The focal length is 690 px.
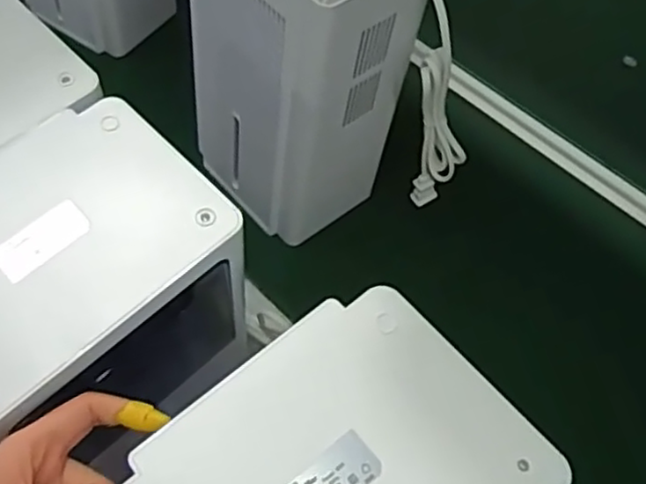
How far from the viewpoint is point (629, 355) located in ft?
3.01

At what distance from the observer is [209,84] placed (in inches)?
30.33

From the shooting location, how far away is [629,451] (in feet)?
2.91

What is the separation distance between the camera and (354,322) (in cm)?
37.2

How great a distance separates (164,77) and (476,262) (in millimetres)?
519

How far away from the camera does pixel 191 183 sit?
0.41 metres

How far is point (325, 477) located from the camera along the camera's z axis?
13.05 inches

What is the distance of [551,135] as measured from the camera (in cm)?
92.4

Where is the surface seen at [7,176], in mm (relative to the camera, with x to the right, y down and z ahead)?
(-193, -40, 400)

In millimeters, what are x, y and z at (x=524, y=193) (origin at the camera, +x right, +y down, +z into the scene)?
(268, -67, 962)

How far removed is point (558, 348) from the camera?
961mm

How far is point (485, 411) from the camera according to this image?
0.36 metres

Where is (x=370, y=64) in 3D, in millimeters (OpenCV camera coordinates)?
(41, -159, 619)

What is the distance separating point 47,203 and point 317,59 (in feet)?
0.88

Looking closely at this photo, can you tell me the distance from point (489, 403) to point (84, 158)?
27.0 cm
